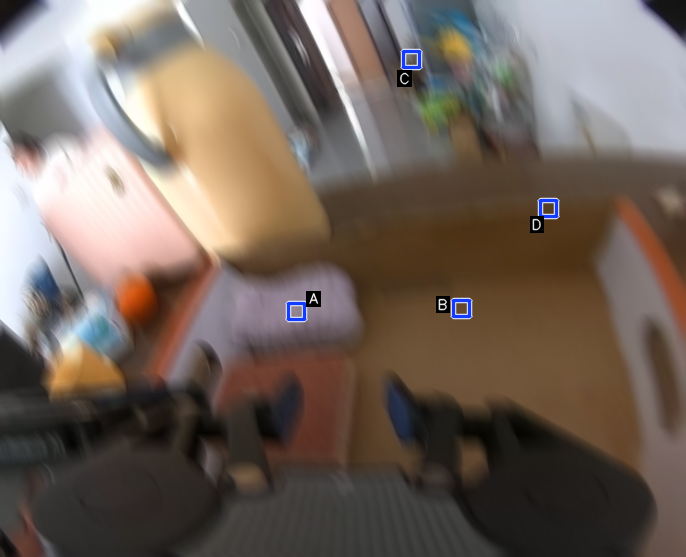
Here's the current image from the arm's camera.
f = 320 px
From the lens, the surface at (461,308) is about 227 millimetres away.
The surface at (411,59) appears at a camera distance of 2782 millimetres.
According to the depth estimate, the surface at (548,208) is 173 millimetres from the camera.
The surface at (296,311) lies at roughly 233 millimetres from the camera.
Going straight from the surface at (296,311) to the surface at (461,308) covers 122 millimetres.
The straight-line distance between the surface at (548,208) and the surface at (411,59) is 3853 millimetres.
